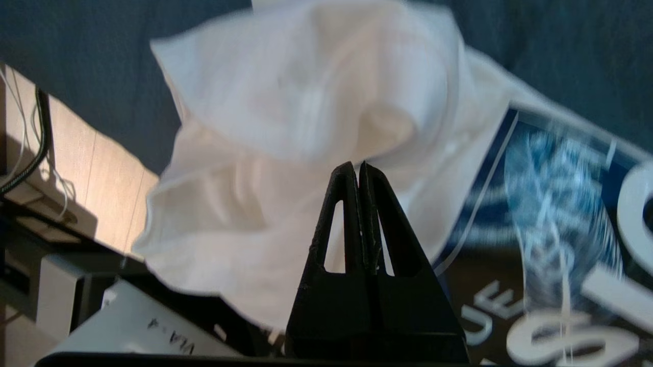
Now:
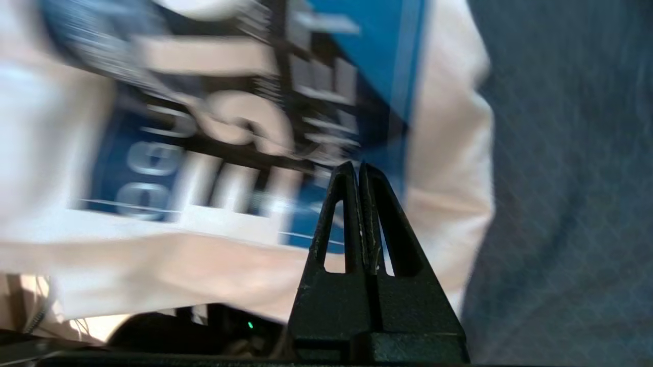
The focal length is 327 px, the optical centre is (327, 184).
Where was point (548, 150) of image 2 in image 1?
out of view
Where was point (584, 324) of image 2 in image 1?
out of view
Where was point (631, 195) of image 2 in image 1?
out of view
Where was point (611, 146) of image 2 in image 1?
out of view
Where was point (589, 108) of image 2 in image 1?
out of view
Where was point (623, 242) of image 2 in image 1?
out of view
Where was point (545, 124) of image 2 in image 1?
out of view
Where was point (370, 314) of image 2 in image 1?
on the gripper
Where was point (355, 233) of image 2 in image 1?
on the gripper
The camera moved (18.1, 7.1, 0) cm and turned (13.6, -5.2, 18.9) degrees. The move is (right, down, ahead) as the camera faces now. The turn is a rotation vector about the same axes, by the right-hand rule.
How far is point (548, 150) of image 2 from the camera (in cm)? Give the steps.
Same point in image 1: out of view, so can't triangulate
Depth by eye ≈ 12.1 cm
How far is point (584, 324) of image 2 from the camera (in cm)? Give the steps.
Same point in image 1: out of view, so can't triangulate
Depth by eye ≈ 13.5 cm
